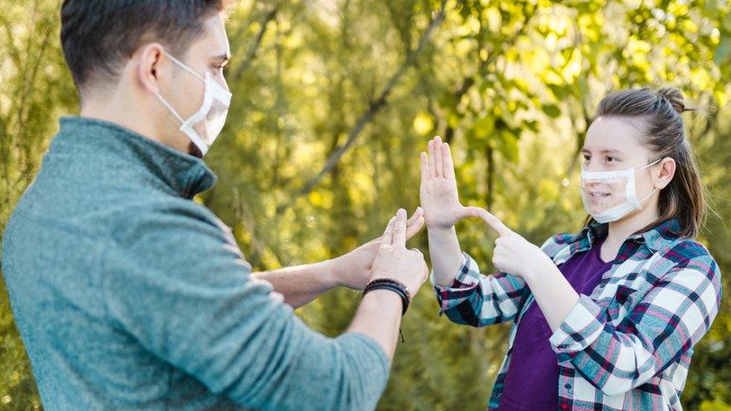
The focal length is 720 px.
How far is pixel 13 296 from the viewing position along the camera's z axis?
1.26m

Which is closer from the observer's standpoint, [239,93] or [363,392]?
[363,392]

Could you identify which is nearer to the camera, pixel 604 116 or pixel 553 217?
pixel 604 116

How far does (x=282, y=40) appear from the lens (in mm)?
3488

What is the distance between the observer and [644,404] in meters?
1.74

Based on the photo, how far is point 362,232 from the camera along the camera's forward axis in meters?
3.73

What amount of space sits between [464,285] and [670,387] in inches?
22.6

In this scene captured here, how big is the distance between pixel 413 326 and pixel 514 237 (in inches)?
67.5

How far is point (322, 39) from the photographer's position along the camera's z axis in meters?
3.67

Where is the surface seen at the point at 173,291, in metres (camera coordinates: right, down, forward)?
(-0.29, 0.13, 1.08)

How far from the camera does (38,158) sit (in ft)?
8.80

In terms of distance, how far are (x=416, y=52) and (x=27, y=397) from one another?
2190 millimetres

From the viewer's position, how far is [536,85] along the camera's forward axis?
4.00m

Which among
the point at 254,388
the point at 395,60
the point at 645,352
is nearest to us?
the point at 254,388

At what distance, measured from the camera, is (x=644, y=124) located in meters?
1.95

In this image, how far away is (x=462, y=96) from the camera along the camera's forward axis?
365 centimetres

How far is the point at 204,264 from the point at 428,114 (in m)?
2.83

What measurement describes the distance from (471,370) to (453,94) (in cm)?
136

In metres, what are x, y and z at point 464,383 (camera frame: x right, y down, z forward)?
(0.49, 0.89, 3.58)

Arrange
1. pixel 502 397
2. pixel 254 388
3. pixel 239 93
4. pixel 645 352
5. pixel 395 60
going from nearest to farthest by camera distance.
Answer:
pixel 254 388
pixel 645 352
pixel 502 397
pixel 239 93
pixel 395 60

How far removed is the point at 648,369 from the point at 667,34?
217cm

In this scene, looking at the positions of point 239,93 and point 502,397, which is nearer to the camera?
point 502,397

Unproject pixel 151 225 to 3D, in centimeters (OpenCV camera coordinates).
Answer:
(-33, 3, 110)
